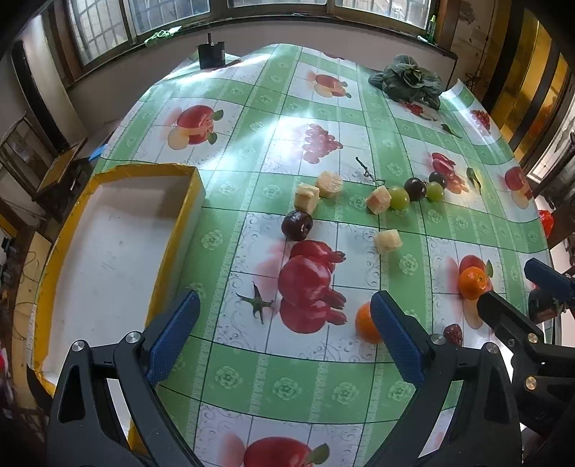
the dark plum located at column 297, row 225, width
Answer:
2.7 cm.
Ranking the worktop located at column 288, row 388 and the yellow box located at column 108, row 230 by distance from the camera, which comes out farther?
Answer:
The yellow box.
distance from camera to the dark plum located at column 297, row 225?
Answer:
19.9 cm.
